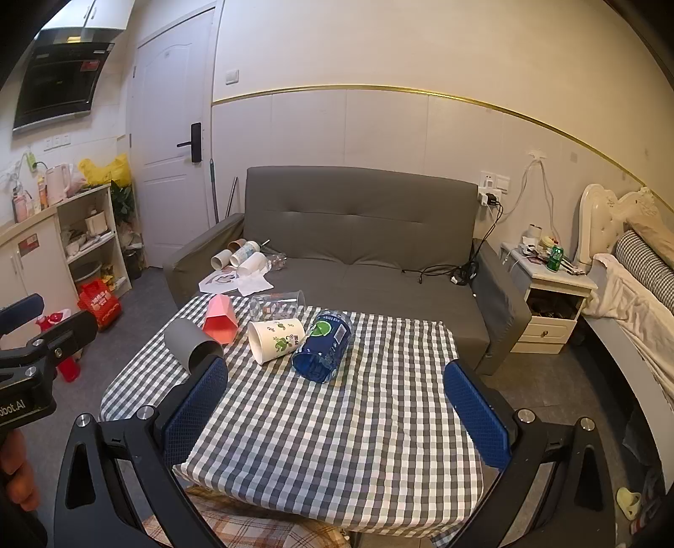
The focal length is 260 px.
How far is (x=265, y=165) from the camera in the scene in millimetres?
1289

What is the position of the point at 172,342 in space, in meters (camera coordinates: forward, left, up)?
(0.357, 0.270, -0.097)

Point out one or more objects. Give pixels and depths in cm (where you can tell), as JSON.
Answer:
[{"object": "grey cup", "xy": [190, 339], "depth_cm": 34.7}, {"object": "white printed paper cup", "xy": [276, 339], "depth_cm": 39.2}, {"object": "clear glass", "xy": [278, 304]}, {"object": "blue cup", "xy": [324, 346], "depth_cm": 37.0}, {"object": "checked table", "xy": [337, 443], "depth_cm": 29.0}, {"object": "pink faceted cup", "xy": [221, 321], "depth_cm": 42.7}]

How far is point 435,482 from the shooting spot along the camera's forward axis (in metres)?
0.231

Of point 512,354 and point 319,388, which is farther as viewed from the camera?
point 512,354

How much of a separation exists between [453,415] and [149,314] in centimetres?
167.0

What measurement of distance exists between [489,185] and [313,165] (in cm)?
91.1

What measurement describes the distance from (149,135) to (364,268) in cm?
180.0

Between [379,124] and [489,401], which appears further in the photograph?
[379,124]

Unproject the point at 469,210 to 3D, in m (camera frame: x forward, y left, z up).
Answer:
(1.083, -0.625, 0.344)

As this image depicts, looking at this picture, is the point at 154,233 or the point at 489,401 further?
the point at 154,233

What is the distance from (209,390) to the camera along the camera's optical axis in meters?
0.089

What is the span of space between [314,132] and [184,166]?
910 millimetres

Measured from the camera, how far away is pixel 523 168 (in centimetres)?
99.9

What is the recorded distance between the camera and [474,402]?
78 millimetres

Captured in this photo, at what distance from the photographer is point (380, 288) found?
41.54 inches

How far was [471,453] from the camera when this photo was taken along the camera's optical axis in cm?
26.1

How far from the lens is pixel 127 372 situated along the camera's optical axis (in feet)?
1.108
